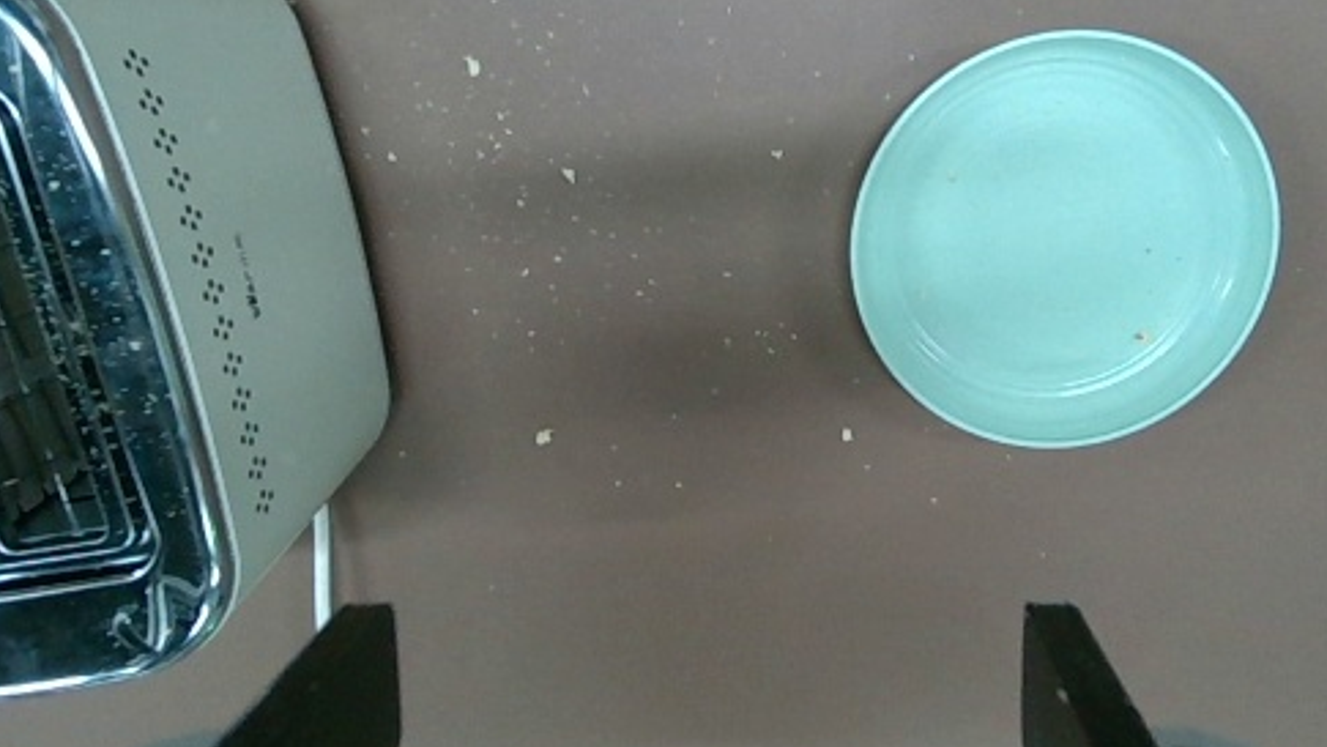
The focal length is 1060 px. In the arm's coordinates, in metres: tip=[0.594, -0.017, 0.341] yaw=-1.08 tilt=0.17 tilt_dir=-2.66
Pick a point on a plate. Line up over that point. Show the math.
Plate: at (1065, 228)
Spot straight below the gripper: (759, 168)
Offset right in the image: about 0.145 m
Offset up in the image: about -0.031 m
Image right, in the arm's axes = (cos(yaw), sin(yaw)) = (cos(-1.08), sin(-1.08)) = (0.471, -0.882)
Image up, in the arm's axes = (-sin(yaw), cos(yaw)) = (0.882, 0.471)
Move = offset right * image right + offset up * image up = 0.145 * (0.471, -0.882) + (-0.031) * (0.882, 0.471) = (0.041, -0.142) m
New position = tip + move = (0.594, -0.017) + (0.041, -0.142) = (0.635, -0.159) m
Distance to move = sqrt(0.041^2 + (-0.142)^2) = 0.148 m
Already lined up (within 0.02 m)? 0.148 >= 0.02, so no
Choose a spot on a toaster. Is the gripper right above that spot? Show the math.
Toaster: at (143, 378)
Spot straight below the gripper: (759, 168)
Offset right in the image: about -0.189 m
Offset up in the image: about -0.023 m
Image right, in the arm's axes = (cos(yaw), sin(yaw)) = (cos(-1.08), sin(-1.08)) = (0.471, -0.882)
Image up, in the arm's axes = (-sin(yaw), cos(yaw)) = (0.882, 0.471)
Move = offset right * image right + offset up * image up = -0.189 * (0.471, -0.882) + (-0.023) * (0.882, 0.471) = (-0.109, 0.156) m
New position = tip + move = (0.594, -0.017) + (-0.109, 0.156) = (0.485, 0.139) m
Distance to move = sqrt((-0.109)^2 + 0.156^2) = 0.190 m
Lined up (within 0.02 m)? 0.190 >= 0.02, so no
